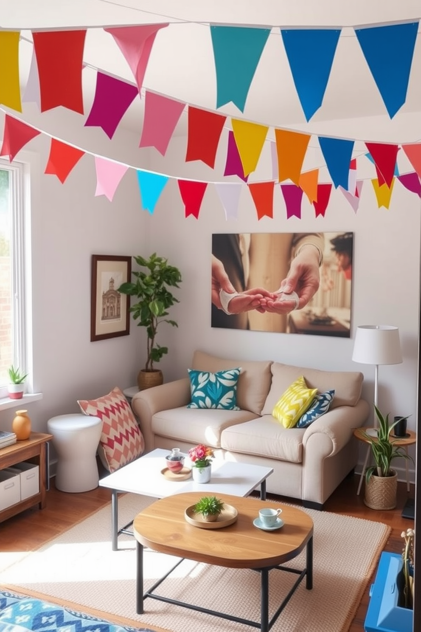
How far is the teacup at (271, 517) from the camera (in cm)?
275.6
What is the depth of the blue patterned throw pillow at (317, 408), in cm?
416.8
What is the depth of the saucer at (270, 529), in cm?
274.2
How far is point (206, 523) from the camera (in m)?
2.773
